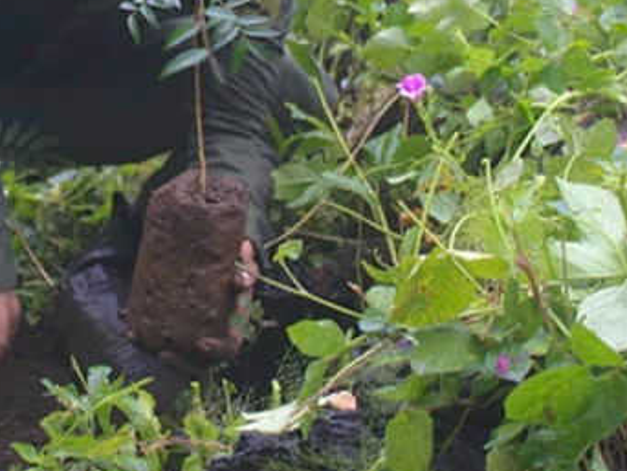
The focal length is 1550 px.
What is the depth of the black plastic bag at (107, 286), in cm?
264.8
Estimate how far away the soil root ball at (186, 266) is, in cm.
240.6
